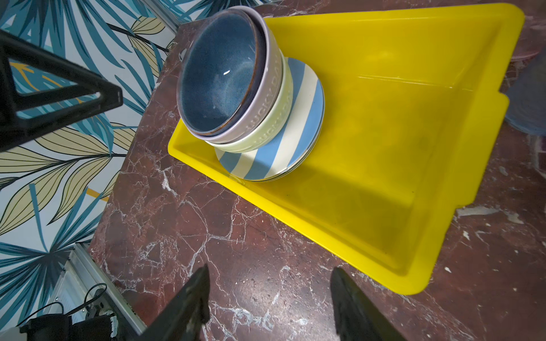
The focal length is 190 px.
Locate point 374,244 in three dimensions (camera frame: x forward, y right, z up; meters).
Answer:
(0.239, 0.133, -0.091)

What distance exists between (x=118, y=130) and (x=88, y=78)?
0.58 m

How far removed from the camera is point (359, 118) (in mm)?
287

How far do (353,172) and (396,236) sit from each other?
0.289 feet

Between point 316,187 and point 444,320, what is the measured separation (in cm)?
18.7

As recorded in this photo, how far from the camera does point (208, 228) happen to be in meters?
0.37

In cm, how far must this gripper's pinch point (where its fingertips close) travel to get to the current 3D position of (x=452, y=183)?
15.9

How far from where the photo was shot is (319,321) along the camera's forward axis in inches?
9.81

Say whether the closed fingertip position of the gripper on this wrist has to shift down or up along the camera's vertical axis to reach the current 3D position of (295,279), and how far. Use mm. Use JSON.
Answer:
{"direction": "down", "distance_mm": 101}

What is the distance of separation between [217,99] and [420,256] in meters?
0.30

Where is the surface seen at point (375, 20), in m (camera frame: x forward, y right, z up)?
(0.212, 0.120, 0.151)

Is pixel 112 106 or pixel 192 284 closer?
pixel 192 284

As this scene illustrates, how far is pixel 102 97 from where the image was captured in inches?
6.00

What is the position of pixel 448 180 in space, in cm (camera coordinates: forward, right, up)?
(15.1, 14.2, -1.0)

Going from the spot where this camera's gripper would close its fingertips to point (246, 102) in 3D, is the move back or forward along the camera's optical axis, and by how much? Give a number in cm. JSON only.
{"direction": "forward", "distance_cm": 10.7}

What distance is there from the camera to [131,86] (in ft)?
2.03

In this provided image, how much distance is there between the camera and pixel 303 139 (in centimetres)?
27.2

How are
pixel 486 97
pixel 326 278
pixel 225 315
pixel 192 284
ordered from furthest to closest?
pixel 225 315
pixel 326 278
pixel 486 97
pixel 192 284

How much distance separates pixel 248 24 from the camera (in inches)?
8.45

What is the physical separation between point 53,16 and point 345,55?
67.4 cm

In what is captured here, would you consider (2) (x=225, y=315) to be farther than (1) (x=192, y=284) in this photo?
Yes

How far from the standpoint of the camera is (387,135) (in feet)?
0.86

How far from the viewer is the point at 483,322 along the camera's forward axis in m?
0.19

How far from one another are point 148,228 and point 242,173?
30.3 cm

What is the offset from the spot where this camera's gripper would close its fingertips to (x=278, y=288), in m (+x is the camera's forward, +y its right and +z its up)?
(0.188, 0.017, -0.118)

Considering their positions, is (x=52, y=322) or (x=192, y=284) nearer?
(x=192, y=284)

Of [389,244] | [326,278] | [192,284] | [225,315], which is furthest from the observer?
[225,315]
